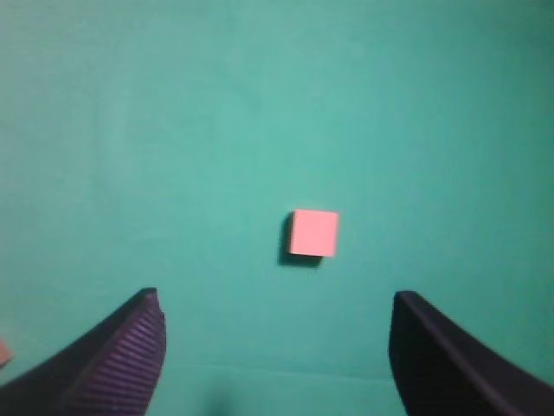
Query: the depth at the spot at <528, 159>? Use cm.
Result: 36.2 cm
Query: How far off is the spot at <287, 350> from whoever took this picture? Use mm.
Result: 305 mm
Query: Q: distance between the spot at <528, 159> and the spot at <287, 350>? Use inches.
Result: 10.0 in
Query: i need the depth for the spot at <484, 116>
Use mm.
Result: 362 mm
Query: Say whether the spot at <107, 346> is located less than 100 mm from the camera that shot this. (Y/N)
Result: Y
